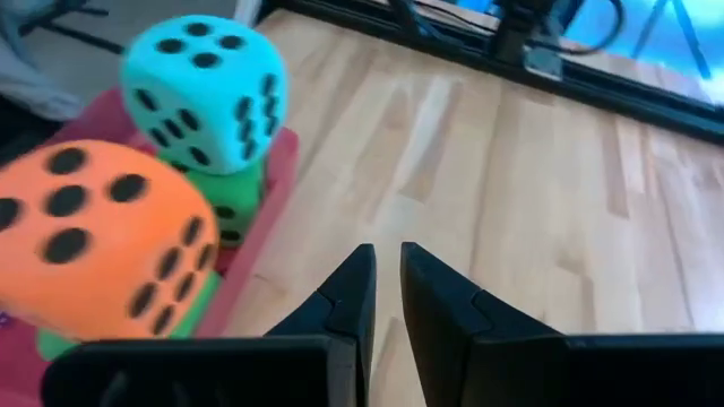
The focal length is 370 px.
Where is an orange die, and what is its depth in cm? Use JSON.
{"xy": [109, 233], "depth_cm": 15.0}
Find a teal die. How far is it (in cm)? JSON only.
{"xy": [205, 91], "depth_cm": 21.3}
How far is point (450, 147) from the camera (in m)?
0.441
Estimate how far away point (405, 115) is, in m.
0.465
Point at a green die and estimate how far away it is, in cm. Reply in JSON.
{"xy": [232, 191], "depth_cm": 27.1}
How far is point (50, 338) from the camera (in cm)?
20.8
